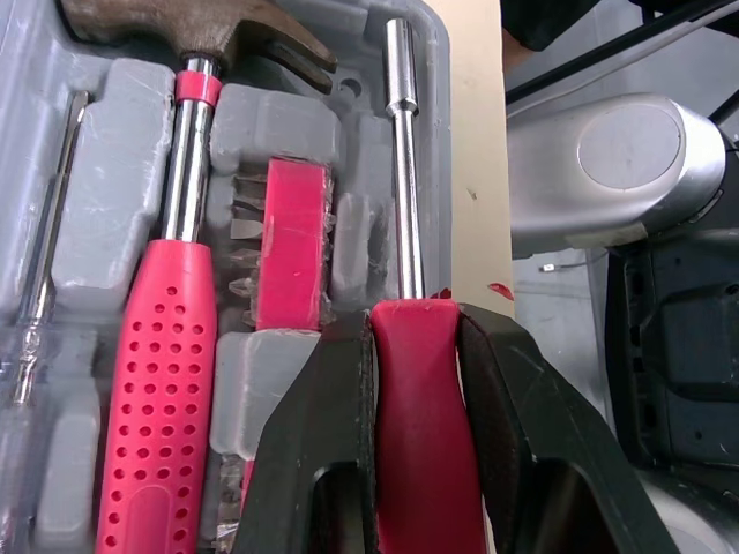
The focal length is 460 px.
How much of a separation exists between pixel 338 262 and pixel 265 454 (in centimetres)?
6.5

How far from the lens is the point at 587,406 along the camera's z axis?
6.4 cm

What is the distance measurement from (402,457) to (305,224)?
64 mm

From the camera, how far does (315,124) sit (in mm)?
126

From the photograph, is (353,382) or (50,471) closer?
(353,382)

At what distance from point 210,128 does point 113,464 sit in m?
0.084

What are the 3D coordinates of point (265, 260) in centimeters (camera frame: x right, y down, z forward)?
(-2.7, -0.5, 11.4)

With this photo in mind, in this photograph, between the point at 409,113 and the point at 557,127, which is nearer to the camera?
the point at 409,113

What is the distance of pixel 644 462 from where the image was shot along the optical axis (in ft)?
0.885

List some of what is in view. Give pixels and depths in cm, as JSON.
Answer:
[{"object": "hammer", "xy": [163, 382], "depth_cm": 10.2}, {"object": "driver", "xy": [400, 162], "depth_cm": 11.7}, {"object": "bit holder", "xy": [290, 242], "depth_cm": 11.6}]

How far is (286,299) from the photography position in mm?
113

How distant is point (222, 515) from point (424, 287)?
0.237 ft

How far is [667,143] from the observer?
9.60 inches

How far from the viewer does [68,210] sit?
10.5cm

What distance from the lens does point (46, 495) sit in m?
0.099

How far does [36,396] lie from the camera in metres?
0.101

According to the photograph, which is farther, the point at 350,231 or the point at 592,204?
the point at 592,204

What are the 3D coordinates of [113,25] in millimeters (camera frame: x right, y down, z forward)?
(-70, -68, 120)
